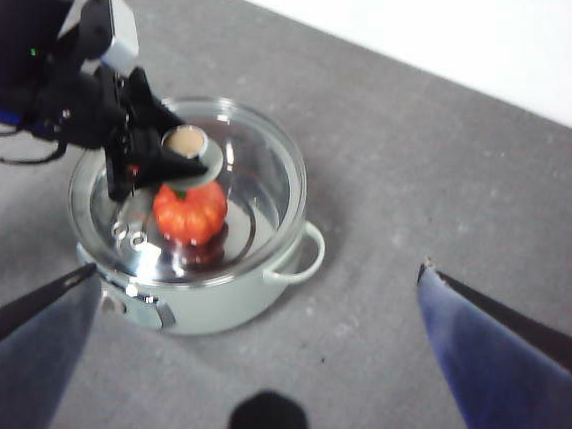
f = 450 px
how do i move the hand so it points straight at the pot @ x=222, y=299, left/right and up/down
I need it in m.
Move the gripper 0.036 meters to the left and 0.179 meters down.
gripper has to go left to reach the orange-red pumpkin @ x=190, y=211? Yes or no?
yes
fingertips to the pot @ x=222, y=299, forward component along the approach axis only? I need it in m.
The pot @ x=222, y=299 is 0.243 meters ahead.
Robot self-check: advance 0.18 meters in gripper direction; still short of the orange-red pumpkin @ x=190, y=211? Yes or no?
yes
